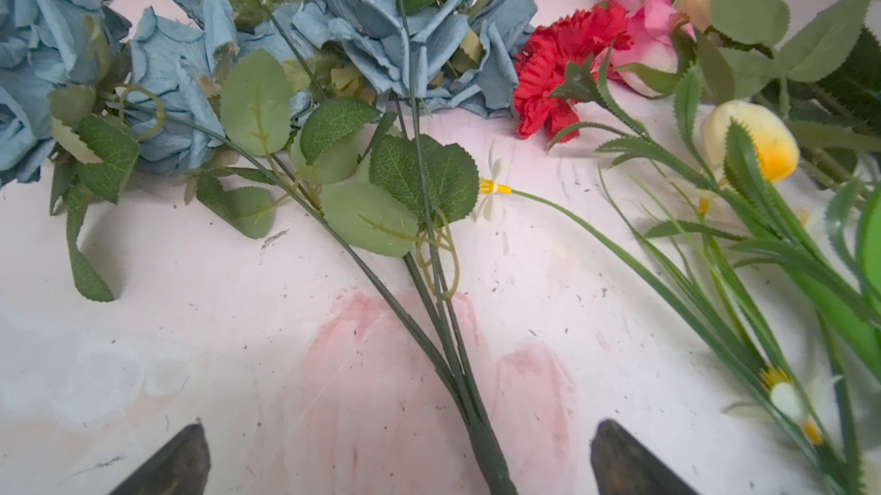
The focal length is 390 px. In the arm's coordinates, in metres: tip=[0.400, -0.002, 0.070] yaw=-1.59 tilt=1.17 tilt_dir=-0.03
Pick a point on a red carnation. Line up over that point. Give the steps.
Red carnation: at (577, 38)
Where the gripper would land: (399, 483)
Gap right in the image ≈ 0.092 m
Gap up in the image ≈ 0.173 m
Image right, in the arm's axes = (cos(yaw), sin(yaw)) = (cos(-1.59), sin(-1.59)) = (-0.019, -1.000)
Image up, in the arm's axes = (-sin(yaw), cos(yaw)) = (1.000, -0.019)
Move = gap right * image right + gap up * image up = 0.092 * (-0.019, -1.000) + 0.173 * (1.000, -0.019) = (0.171, -0.095) m
New position = tip + move = (0.400, -0.002) + (0.171, -0.095) = (0.571, -0.097) m
Distance to move = sqrt(0.171^2 + (-0.095)^2) = 0.196 m
Lined up before the move (within 0.02 m)? 0.196 >= 0.02, so no
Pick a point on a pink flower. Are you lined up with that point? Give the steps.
Pink flower: at (650, 23)
Where the gripper would land: (399, 483)
Gap right in the image ≈ 0.151 m
Gap up in the image ≈ 0.211 m
Image right, in the arm's axes = (cos(yaw), sin(yaw)) = (cos(-1.59), sin(-1.59)) = (-0.019, -1.000)
Image up, in the arm's axes = (-sin(yaw), cos(yaw)) = (1.000, -0.019)
Move = gap right * image right + gap up * image up = 0.151 * (-0.019, -1.000) + 0.211 * (1.000, -0.019) = (0.208, -0.155) m
New position = tip + move = (0.400, -0.002) + (0.208, -0.155) = (0.608, -0.157) m
Distance to move = sqrt(0.208^2 + (-0.155)^2) = 0.259 m
Lined up (within 0.02 m)? 0.259 >= 0.02, so no
